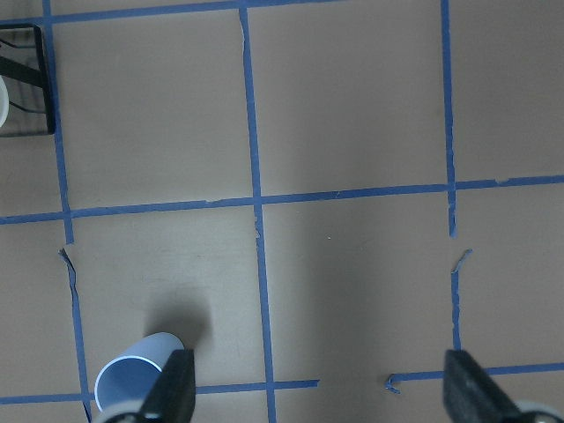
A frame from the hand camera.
I'd like to know which is nearer the camera: point [191, 355] or point [506, 316]. Answer in JSON.

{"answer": "point [191, 355]"}

I'd like to know which is nearer the camera: point [499, 410] or point [282, 83]. Answer in JSON.

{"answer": "point [499, 410]"}

Could you estimate how far point [261, 257] is from the camera? (Unit: cm) Answer in JSON.

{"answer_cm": 51.5}

What's the distance from my viewpoint to point [385, 181]? (Unit: cm) Answer in JSON.

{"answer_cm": 50.7}

